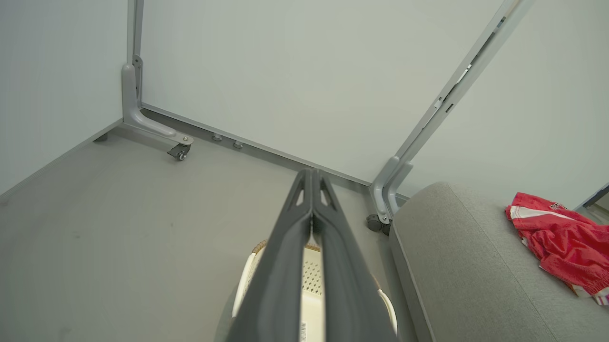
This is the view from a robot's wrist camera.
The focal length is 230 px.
<question>Ranking point (506, 294) and point (409, 57) by distance from the camera, which comes out farther?</question>
<answer>I think point (409, 57).</answer>
<question>Guess how far point (486, 273) is from the lens. In cm, please.</question>
<answer>Roughly 45.7cm.</answer>
<question>In this picture, how far from the camera is point (416, 116) (cm)?</question>
<answer>Roughly 83.1cm from the viewpoint.</answer>
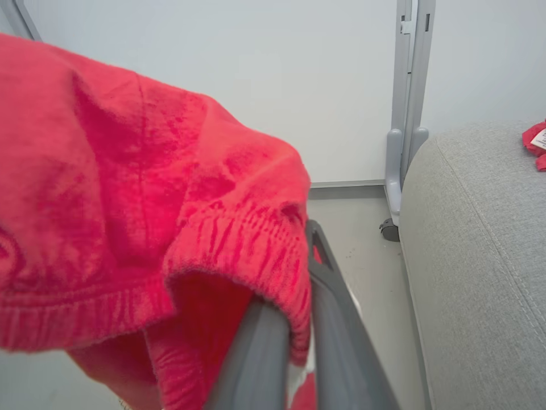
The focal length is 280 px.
<question>Ranking point (402, 313) and point (344, 118) by distance from the camera, which comes out farther?</question>
<answer>I think point (344, 118).</answer>
<question>Guess how far point (38, 365) is from the lens. In cm, please.</question>
<answer>Roughly 63.7cm.</answer>
<question>In this picture, how far from the camera is point (502, 236) (cm)?</question>
<answer>Roughly 26.6cm from the viewpoint.</answer>
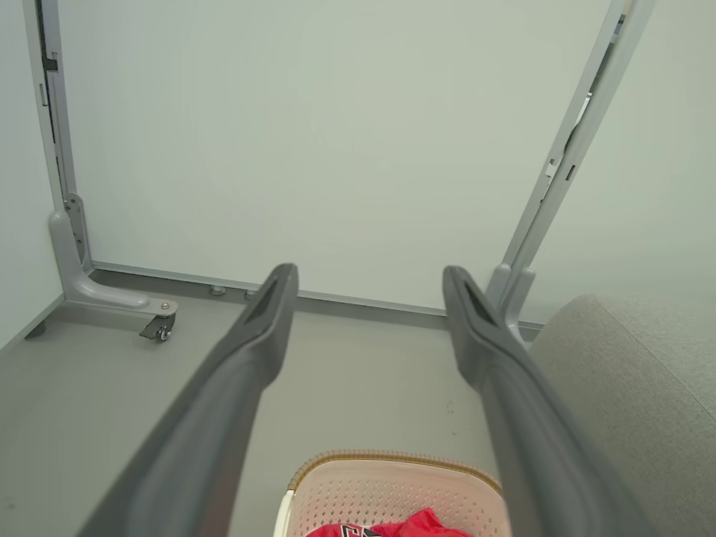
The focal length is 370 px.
<question>Ranking point (39, 165) and point (403, 250) by distance from the camera, which comes out farther?</question>
<answer>I think point (403, 250).</answer>
<question>Guess how far point (48, 369) is from the lens. In cm, please.</question>
<answer>Roughly 65.9cm.</answer>
<question>In this picture, how far from the camera is point (681, 340) (cm)?</question>
<answer>Roughly 51.5cm from the viewpoint.</answer>
